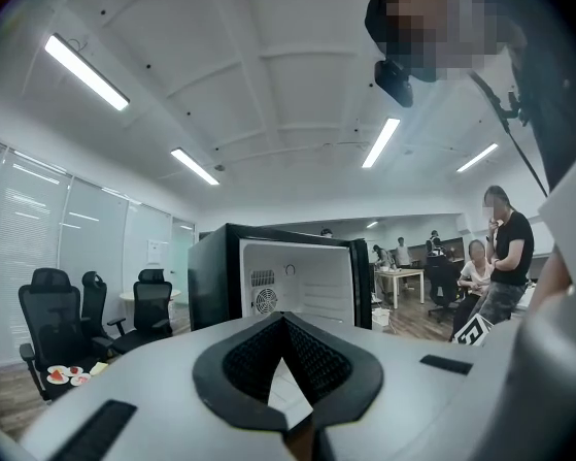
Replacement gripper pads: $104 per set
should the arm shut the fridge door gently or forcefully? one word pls Gently
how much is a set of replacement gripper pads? $104 per set
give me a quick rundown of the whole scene It's a bright office or lab with a small open fridge on a white table in front of the gripper. Black office chairs stand off to the left by the glass panels. Several people are on the right and in the background, near desks.
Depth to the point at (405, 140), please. 2.76 meters
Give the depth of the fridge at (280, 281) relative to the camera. 0.53 meters
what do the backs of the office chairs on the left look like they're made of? They look like black mesh.
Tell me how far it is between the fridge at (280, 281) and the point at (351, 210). 3.56 meters
